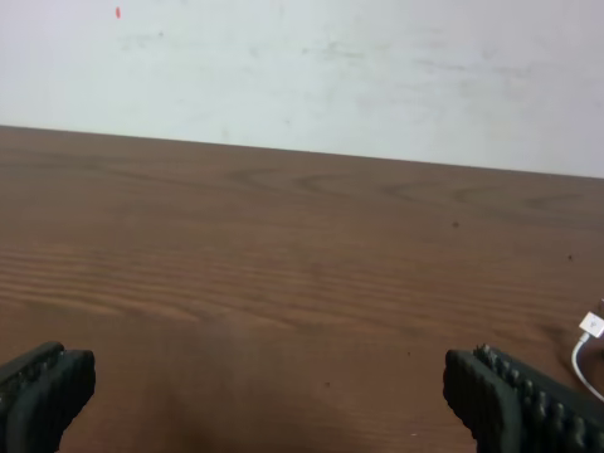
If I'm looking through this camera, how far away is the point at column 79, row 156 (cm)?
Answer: 52.2 centimetres
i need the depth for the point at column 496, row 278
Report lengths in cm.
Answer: 40.7 centimetres
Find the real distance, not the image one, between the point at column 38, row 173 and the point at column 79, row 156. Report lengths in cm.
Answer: 6.1 centimetres
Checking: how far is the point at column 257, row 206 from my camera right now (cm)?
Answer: 46.9 centimetres
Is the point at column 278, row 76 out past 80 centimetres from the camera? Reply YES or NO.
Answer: NO
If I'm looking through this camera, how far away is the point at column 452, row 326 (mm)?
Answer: 346 millimetres
